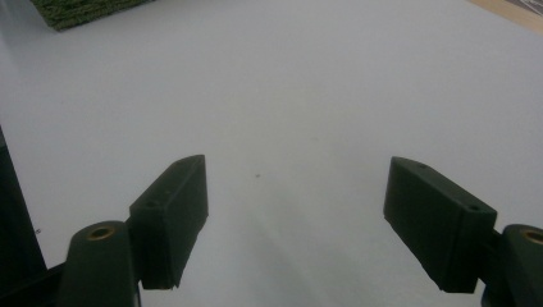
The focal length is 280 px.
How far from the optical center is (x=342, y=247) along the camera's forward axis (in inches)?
7.05

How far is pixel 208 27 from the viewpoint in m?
0.31

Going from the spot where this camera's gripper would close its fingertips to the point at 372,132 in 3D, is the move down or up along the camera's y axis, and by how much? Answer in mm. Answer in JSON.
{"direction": "up", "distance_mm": 24}

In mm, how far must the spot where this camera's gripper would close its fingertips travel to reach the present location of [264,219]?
86

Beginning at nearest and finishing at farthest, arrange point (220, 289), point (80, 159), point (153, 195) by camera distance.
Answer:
point (153, 195) < point (220, 289) < point (80, 159)

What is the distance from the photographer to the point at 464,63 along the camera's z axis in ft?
0.93

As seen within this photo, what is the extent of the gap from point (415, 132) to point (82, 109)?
0.28m

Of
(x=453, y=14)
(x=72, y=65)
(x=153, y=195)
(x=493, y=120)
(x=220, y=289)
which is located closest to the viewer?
(x=153, y=195)

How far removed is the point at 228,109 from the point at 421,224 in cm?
18.9

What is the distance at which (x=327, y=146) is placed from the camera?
223mm

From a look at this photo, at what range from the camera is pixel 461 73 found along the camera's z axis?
0.898 ft

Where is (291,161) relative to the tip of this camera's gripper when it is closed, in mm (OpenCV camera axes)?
(7, 0, 102)

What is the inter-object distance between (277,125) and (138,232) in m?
0.17

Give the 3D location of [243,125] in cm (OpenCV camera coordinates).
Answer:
(-2.2, -2.3, 23.2)

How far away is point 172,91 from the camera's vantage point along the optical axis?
25.2 centimetres

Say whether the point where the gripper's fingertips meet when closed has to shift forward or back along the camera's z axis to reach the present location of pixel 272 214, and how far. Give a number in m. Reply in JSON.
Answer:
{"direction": "forward", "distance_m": 0.078}

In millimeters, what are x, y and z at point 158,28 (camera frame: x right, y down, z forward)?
(-123, -137, 303)

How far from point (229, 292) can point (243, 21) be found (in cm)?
27.9

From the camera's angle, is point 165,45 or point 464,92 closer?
point 464,92

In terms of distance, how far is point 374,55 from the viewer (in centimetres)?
28.7

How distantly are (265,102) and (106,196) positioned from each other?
0.14 metres

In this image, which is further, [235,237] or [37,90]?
[37,90]

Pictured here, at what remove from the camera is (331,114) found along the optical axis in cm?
24.1

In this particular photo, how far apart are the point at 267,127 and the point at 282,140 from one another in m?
0.02

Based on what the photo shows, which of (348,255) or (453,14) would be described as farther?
(453,14)

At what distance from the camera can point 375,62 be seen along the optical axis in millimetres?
282

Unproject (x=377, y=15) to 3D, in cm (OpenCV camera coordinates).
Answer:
(12.6, -16.4, 32.9)
